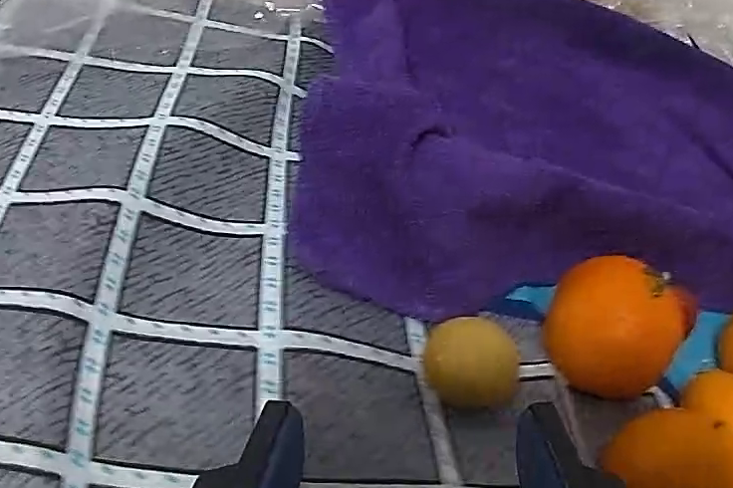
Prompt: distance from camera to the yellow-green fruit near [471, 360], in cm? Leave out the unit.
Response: 14.8

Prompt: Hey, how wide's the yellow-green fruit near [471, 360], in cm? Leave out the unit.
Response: 2.4

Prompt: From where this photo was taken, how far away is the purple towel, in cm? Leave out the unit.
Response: 25.8

